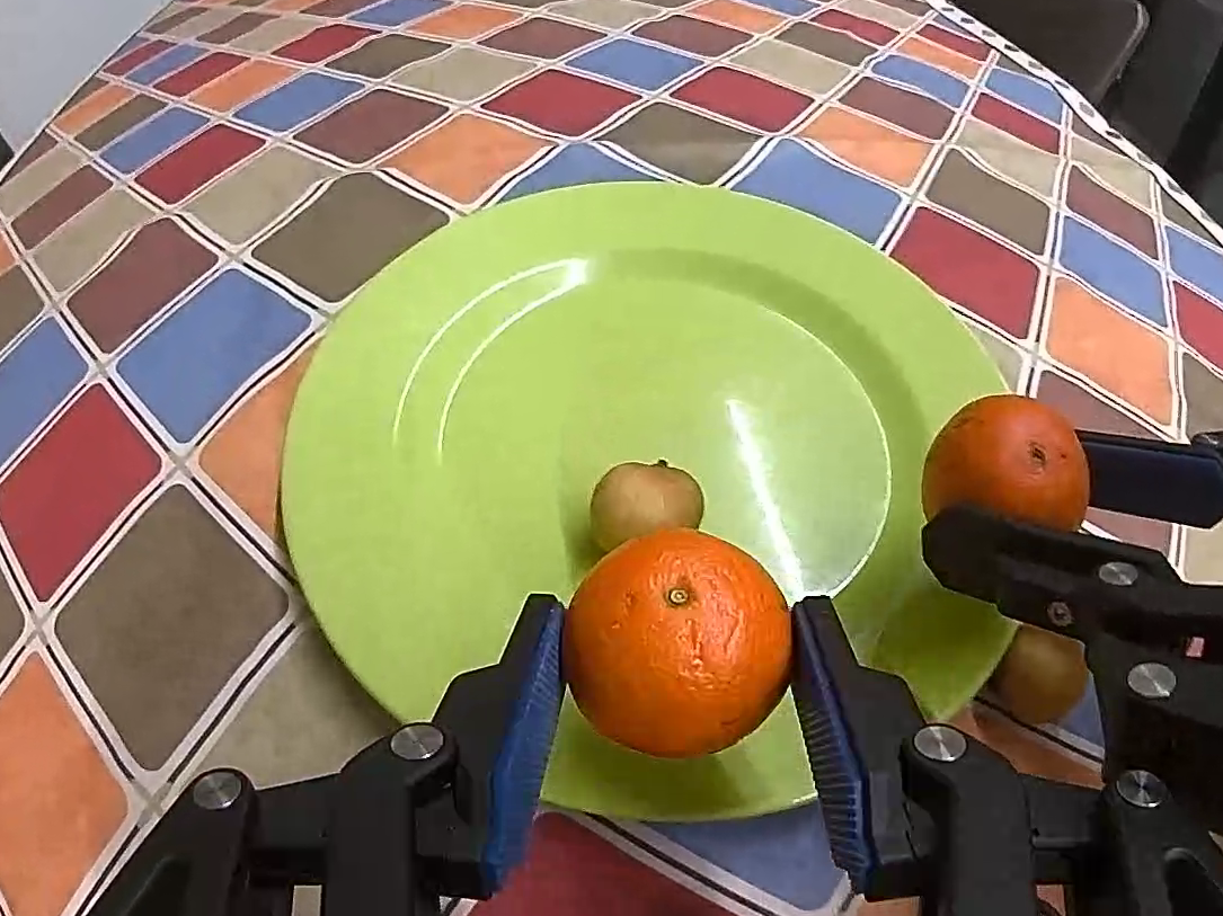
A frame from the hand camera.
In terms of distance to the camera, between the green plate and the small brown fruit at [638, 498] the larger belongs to the green plate.
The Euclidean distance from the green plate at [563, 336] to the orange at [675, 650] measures 14.0 centimetres.
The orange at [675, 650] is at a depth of 9.5 centimetres.
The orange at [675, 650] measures 3.5 centimetres across.
